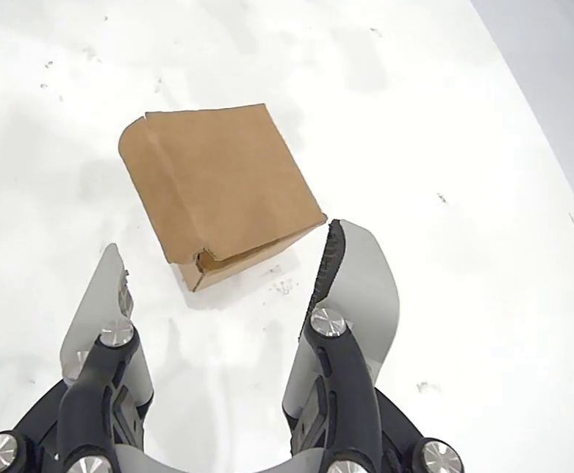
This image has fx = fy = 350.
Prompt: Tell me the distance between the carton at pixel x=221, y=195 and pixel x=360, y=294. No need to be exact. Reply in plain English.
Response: Looks like 0.10 m.

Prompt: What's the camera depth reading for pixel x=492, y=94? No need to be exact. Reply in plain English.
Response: It's roughly 0.38 m from the lens.

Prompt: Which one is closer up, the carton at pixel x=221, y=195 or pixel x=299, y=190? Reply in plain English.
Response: The carton at pixel x=221, y=195, it seems.

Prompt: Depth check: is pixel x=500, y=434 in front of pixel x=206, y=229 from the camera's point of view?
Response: Nope.

